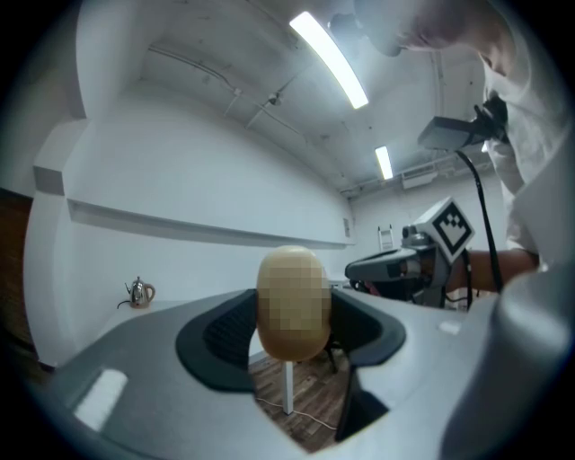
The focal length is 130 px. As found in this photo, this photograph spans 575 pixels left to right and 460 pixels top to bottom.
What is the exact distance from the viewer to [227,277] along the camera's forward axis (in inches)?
51.70

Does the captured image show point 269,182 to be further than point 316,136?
No

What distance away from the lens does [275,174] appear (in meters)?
1.937

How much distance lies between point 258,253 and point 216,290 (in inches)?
25.53

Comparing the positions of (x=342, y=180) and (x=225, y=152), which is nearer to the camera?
(x=225, y=152)

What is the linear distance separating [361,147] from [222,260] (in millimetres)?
3177

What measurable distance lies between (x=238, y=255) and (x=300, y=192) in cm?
147.7

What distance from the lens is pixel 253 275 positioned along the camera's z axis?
60.83 inches

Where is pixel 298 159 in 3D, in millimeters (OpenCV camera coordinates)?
(197, -1325, 2531)

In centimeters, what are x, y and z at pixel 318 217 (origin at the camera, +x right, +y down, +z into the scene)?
(57.8, -15.9, 259.5)

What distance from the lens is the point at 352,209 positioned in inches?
168.37

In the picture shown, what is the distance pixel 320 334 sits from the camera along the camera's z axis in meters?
0.078

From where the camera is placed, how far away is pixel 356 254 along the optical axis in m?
3.911

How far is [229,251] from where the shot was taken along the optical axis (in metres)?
1.387

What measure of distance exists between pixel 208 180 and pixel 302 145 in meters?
1.748

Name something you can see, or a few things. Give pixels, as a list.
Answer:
- kettle [137, 292]

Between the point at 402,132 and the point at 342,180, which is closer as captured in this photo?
the point at 402,132

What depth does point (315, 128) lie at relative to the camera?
2.031 metres
